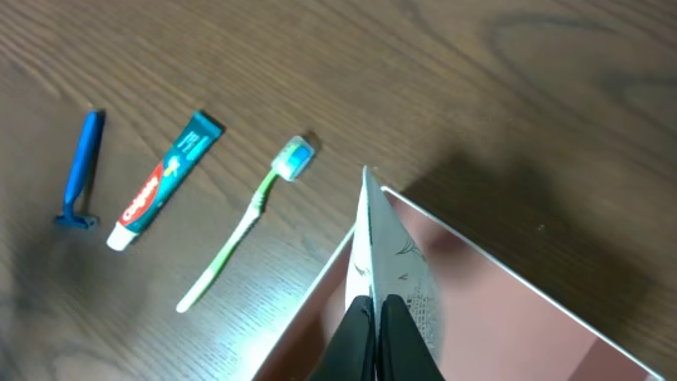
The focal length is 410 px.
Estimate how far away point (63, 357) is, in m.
0.387
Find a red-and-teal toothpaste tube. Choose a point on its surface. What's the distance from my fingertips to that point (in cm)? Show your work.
Where the fingertips would meet: at (373, 329), depth ≈ 9.5 cm
Red-and-teal toothpaste tube: at (200, 135), depth ≈ 37.0 cm
Ahead = object depth − fingertip depth = 37.0 − 9.5 = 27.5 cm
Right of the fingertips ≈ -15.8 cm
Down from the fingertips ≈ -7.5 cm
Straight-line distance = √(ahead² + right² + down²) = √(27.5² + (-15.8)² + (-7.5)²) = 32.6 cm
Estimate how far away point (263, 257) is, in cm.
36.2
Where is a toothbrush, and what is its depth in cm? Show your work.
Location: (295, 156)
Edge pixels: (175, 306), (306, 142)
Apparent size = √((306 − 175)² + (306 − 142)²) = 210 px
Physical size ≈ 19.4 cm
Distance = focal length × physical size ÷ apparent size = 410 × 19.4 ÷ 210 = 37.9 cm
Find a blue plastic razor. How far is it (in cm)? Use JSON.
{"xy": [67, 219], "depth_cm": 38.5}
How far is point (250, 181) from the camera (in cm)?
37.0
